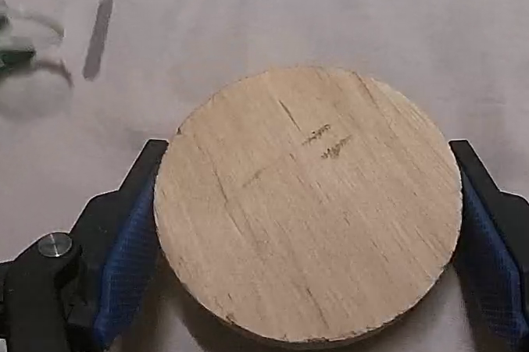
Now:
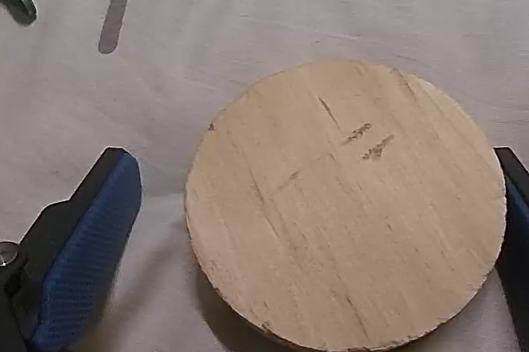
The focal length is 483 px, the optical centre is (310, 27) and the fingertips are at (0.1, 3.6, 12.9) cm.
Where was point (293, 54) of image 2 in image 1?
[260, 67]
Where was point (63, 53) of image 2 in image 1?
[53, 83]
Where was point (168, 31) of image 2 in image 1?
[146, 55]
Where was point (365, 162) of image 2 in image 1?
[324, 161]
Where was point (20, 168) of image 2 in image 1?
[20, 189]
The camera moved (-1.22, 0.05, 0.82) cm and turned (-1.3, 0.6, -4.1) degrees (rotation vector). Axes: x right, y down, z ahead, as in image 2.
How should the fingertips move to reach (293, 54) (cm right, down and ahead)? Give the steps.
Same point in image 1: (260, 67)
Lens distortion: small
Corrected for the turn = (260, 67) rotated by (1.3, -0.6, 4.1) degrees = (253, 52)
Shift in x = 253 − 293 = -40 px
Pixels from centre = 253 − 310 = -57 px
Depth = (focal length × move right − pixels from centre × move ahead) / shift = (483 × (-1.22) − (-57) × 0.82) / (-40) = (-589.26 − (-46.74)) / (-40) = -542.52 / (-40) = 13.6 cm
Right of the camera = (x − centre x) × depth / focal length = (293 − 310) × 13.6 / 483 = -0.5 cm
Down from the camera = (y − centre y) × depth / focal length = (54 − 27) × 13.6 / 483 = 0.8 cm
From the fingertips = (right, down, depth) − fingertips = (-0.5, 0.8, 13.6) − (0.1, 3.6, 12.9) = (-0.6, -2.8, 0.7) cm
Is that point where the fingertips would close? no
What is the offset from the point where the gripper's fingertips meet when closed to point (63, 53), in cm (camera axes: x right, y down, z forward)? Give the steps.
Same point in image 1: (53, 83)
Lens distortion: too large to triangulate
Depth ≈ 13.7 cm
Right of the camera ≈ -7.7 cm
Down from the camera ≈ 0.8 cm
From the fingertips = (right, down, depth) − fingertips = (-7.7, 0.8, 13.7) − (0.1, 3.6, 12.9) = (-7.8, -2.8, 0.8) cm
Is that point where the fingertips would close? no
